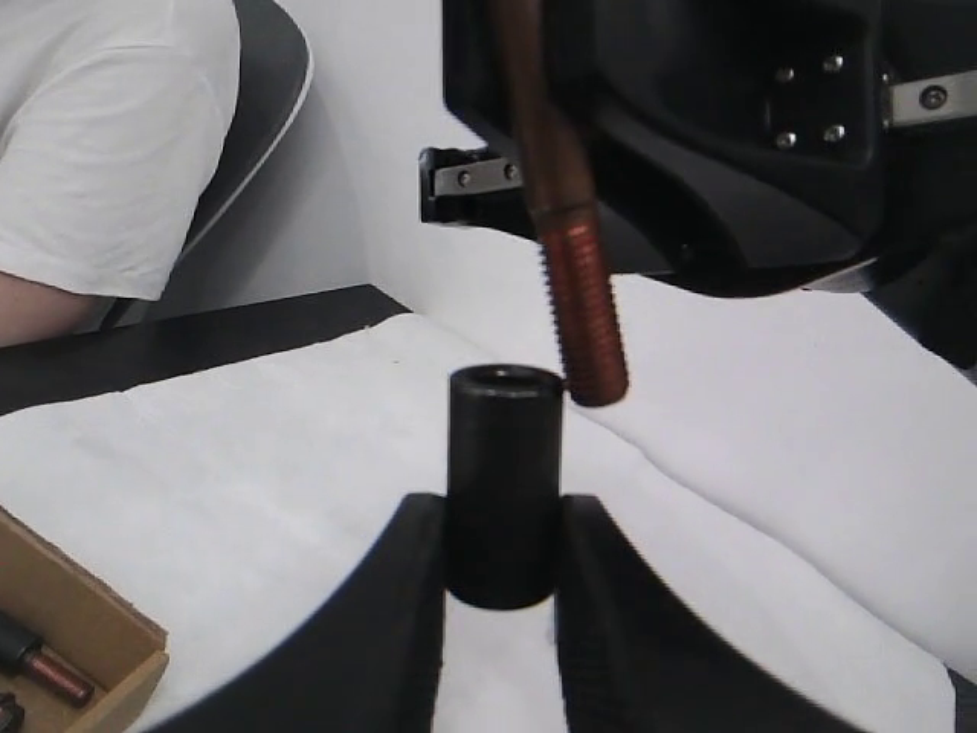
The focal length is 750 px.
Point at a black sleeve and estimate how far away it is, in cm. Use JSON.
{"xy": [503, 449], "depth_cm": 10.6}
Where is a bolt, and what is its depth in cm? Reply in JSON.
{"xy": [580, 312], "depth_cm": 10.3}
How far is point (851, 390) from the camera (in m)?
0.65
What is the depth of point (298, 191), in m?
0.86
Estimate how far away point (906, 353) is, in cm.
62.2
